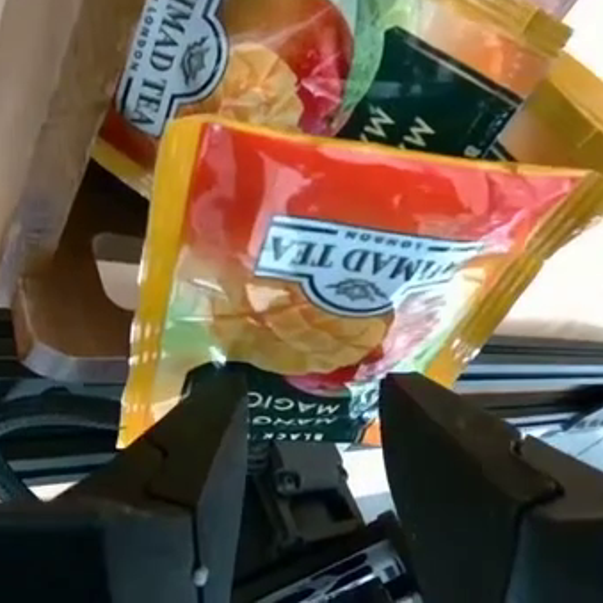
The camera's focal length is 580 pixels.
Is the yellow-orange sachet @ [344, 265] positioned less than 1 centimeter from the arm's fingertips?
No

